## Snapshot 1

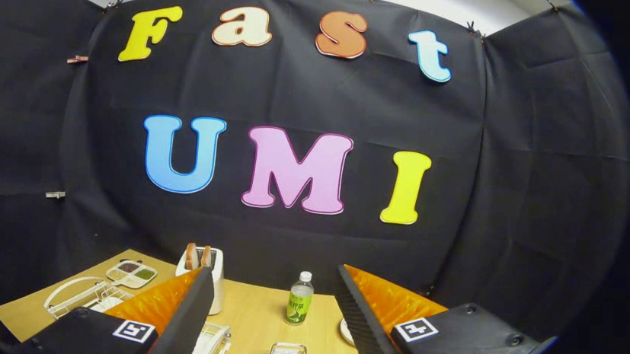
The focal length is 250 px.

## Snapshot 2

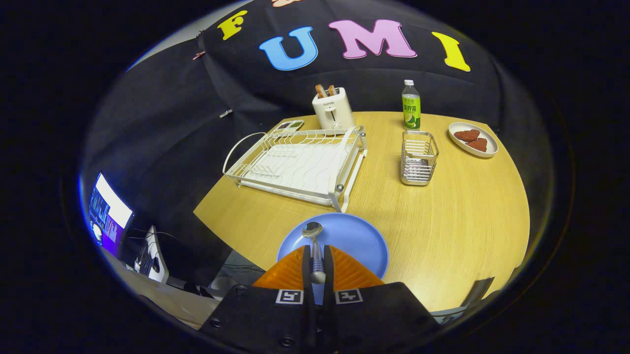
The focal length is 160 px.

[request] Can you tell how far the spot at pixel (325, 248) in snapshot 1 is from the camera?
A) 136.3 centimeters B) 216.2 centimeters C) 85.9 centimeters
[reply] C)
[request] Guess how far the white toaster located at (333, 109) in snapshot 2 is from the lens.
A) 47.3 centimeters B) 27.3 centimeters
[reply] A)
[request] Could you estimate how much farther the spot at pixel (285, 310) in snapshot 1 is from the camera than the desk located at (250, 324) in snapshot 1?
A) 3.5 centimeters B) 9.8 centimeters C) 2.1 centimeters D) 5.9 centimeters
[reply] B)
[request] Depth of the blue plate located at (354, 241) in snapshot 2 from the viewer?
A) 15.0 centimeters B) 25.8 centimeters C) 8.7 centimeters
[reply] B)
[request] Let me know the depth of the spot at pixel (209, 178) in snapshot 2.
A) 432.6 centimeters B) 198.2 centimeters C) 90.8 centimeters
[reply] C)
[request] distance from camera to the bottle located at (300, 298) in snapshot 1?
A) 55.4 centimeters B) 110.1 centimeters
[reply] A)
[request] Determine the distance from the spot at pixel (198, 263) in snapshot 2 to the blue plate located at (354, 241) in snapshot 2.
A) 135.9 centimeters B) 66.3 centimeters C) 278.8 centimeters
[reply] A)
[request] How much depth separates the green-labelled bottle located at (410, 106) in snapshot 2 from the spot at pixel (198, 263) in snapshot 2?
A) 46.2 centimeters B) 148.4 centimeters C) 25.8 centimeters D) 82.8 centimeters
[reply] A)
